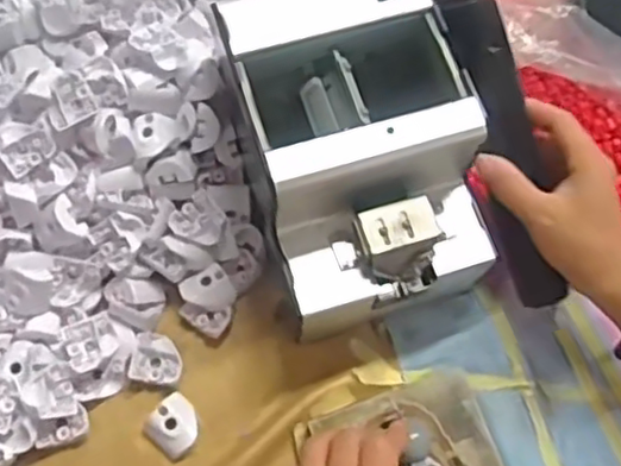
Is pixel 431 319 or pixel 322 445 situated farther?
pixel 431 319

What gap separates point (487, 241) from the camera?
470 mm

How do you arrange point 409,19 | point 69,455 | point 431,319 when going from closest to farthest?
1. point 409,19
2. point 69,455
3. point 431,319

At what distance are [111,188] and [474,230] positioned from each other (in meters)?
0.230

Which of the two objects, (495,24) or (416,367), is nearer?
(495,24)

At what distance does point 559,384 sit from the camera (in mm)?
528

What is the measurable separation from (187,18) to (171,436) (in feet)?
0.900

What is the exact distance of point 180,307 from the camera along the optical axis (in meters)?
0.517

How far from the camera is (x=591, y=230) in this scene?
458mm

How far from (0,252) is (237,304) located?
15.9 cm

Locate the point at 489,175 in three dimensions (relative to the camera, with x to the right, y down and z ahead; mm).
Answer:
(109, -35, 467)

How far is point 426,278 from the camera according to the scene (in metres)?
0.468

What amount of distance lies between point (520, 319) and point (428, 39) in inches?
8.10

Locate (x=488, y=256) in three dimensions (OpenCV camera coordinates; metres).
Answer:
(0.107, 0.014, 0.468)

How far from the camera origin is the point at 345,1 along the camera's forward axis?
0.453m

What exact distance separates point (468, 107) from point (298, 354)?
0.205m

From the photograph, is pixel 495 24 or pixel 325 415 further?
pixel 325 415

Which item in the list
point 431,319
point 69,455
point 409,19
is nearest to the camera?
point 409,19

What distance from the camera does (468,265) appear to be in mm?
471

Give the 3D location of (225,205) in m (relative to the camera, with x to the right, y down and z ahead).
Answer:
(-0.057, -0.019, 0.515)

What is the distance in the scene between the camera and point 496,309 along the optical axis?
21.11 inches

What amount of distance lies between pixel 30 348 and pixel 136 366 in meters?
0.068

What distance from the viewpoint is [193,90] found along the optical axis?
0.491m
